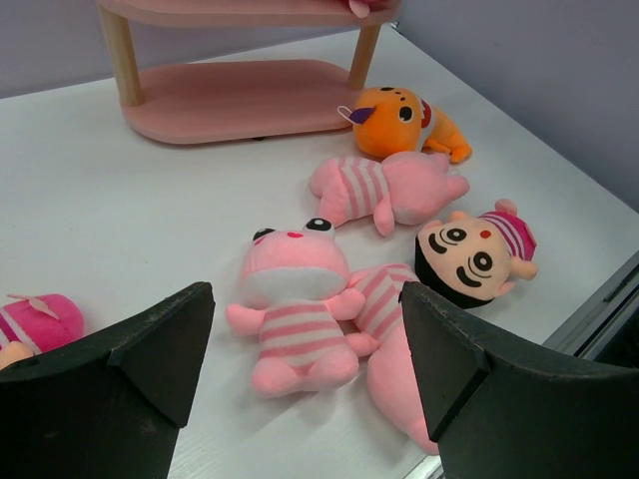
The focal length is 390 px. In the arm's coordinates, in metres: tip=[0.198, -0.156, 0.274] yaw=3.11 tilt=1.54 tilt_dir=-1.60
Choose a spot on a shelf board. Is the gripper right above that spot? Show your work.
Shelf board: pixel (194, 14)
Where the gripper would land: (270, 437)
Offset right in the picture ≈ -0.122 m
Offset up in the picture ≈ 0.368 m
Picture right, in the arm's axes = (cos(yaw), sin(yaw)) = (cos(3.11), sin(3.11)) = (-1.000, 0.032)
Picture up, in the arm's axes = (-sin(yaw), cos(yaw)) = (-0.032, -1.000)
Move = offset right × picture right + offset up × picture up = -0.122 × (-1.000, 0.032) + 0.368 × (-0.032, -1.000) = (0.110, -0.372) m
Goal = tip + move = (0.198, -0.156) + (0.110, -0.372) = (0.308, -0.528) m
Distance to move = √(0.110² + (-0.372)²) = 0.388 m
Lined up (within 0.02 m)? 0.388 ≥ 0.02, so no
